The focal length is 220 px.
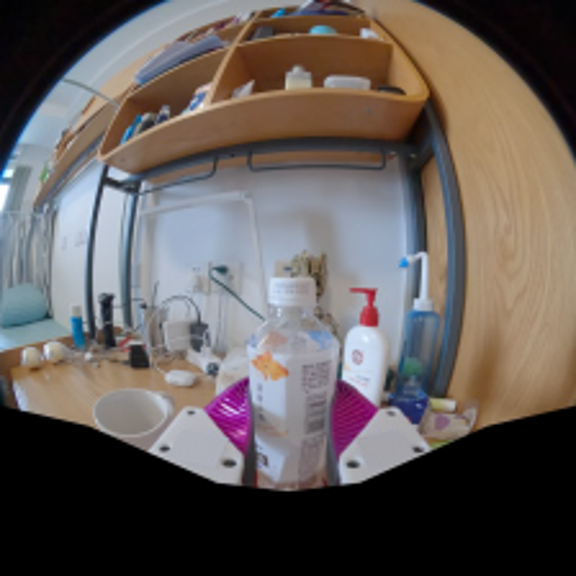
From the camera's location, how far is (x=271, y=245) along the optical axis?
0.56m

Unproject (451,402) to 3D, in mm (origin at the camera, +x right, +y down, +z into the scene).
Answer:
(271, 194, 259)

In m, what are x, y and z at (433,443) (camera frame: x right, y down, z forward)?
(0.191, 0.208, 0.189)

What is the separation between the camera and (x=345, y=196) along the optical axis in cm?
51.7

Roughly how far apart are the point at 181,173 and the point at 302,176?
339 millimetres

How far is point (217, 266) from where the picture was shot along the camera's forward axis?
0.58 metres

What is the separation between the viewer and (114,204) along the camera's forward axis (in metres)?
0.62

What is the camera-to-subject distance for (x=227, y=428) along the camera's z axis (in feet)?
0.27

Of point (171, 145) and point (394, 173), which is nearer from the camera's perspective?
point (171, 145)

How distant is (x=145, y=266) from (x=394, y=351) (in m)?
0.79

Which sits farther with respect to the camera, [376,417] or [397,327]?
[397,327]

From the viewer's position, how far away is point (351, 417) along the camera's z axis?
0.09m

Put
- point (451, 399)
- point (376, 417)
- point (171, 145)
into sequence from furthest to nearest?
point (171, 145), point (451, 399), point (376, 417)

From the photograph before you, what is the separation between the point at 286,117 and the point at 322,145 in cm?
10.8

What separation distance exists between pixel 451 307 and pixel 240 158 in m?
0.54

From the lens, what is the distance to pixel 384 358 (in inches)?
11.39

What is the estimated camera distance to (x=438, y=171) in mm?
297

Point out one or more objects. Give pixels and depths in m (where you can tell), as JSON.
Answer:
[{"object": "bench", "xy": [65, 387]}, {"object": "shallow white bowl", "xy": [132, 410], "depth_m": 0.173}, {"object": "spray bottle", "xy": [415, 330], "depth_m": 0.289}, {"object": "clear plastic bottle", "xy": [294, 387]}, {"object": "white pump dispenser", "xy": [366, 351], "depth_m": 0.299}]
